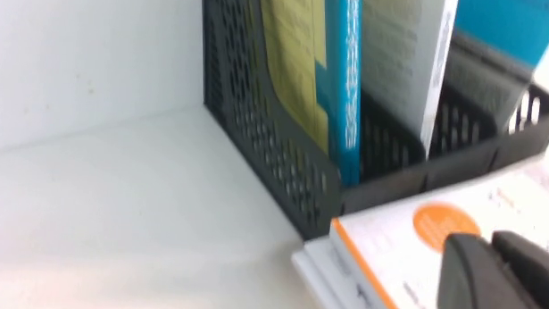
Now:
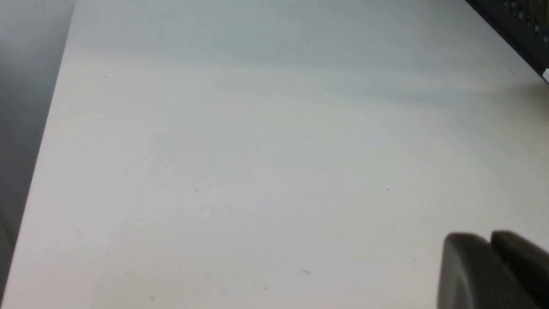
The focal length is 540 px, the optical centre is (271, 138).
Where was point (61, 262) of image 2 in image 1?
out of view
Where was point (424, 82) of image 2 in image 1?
[192, 259]
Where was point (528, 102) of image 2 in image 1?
[286, 266]
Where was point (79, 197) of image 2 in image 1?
out of view
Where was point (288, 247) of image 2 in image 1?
out of view
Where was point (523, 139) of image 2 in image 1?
out of view
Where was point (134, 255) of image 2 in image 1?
out of view
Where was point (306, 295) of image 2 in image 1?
out of view
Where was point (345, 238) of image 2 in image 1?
out of view
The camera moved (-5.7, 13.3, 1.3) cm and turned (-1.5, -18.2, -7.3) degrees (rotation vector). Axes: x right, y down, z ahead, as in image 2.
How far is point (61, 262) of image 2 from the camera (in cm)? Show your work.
Match in image 1: out of view, so can't triangulate
Depth by eye ≈ 29.2 cm
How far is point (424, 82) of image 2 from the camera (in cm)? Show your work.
Match in image 1: (192, 259)
Lens distortion: small
With the camera's turn undone = (192, 259) rotated by (1.5, 18.2, 7.3) degrees = (351, 244)
Parallax in y = 244 - 82 = 162 px
Pixels from centre = 244 - 138 = 106 px
Depth = (focal length * move down - pixels from centre * move ahead) / parallax = (540 * 13.3 - 106 * 1.3) / 162 = (7182 - 137.8) / 162 = 7044.2 / 162 = 43.5 cm
